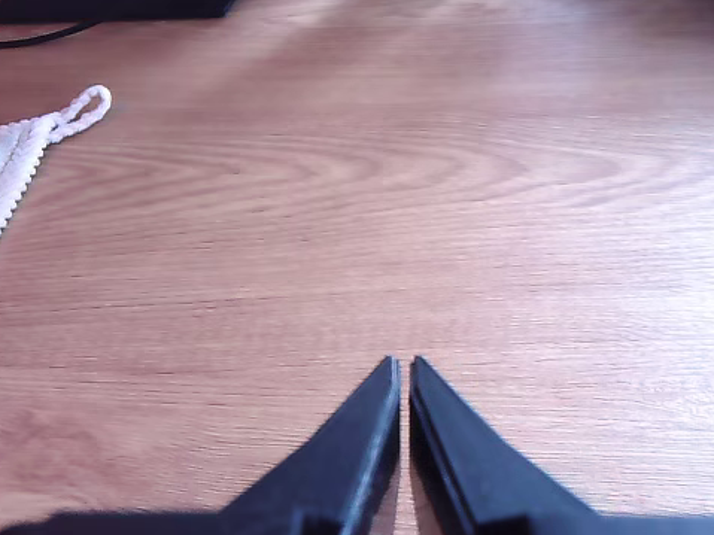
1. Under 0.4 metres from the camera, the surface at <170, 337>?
yes
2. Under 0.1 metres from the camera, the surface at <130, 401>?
no
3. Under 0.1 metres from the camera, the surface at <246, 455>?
no
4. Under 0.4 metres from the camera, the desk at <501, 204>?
yes
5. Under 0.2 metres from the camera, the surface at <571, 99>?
no
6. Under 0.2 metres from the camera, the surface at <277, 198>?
no
